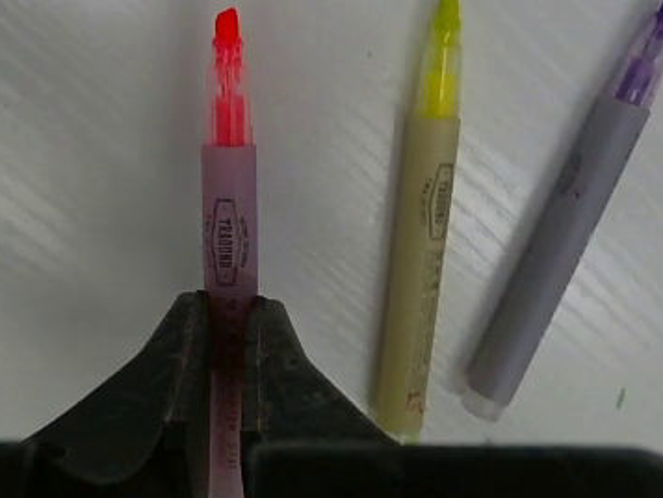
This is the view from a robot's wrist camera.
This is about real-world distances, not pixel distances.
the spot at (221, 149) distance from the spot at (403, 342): 7 cm
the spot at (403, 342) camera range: 17 cm
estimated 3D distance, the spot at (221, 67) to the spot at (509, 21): 7 cm
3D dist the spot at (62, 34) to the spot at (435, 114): 8 cm
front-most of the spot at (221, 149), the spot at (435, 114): the spot at (221, 149)
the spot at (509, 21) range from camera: 16 cm
